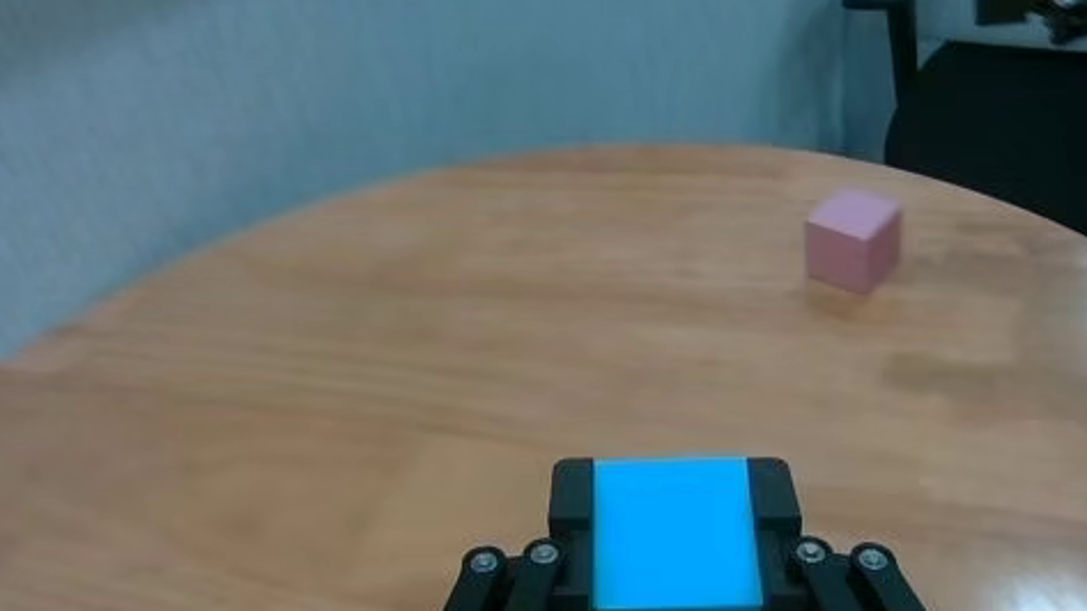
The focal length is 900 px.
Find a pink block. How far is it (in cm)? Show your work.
Pixel: (851, 235)
Edges: (839, 286), (867, 194)
Apparent span = sqrt((867 - 839)^2 + (286 - 194)^2) = 96 px
Real span ≈ 4.1 cm
Depth = focal length * real span / apparent span = 900 * 4.1 / 96 = 38.4 cm
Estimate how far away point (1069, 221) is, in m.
0.936
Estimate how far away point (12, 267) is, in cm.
43.3
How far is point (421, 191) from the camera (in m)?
0.514
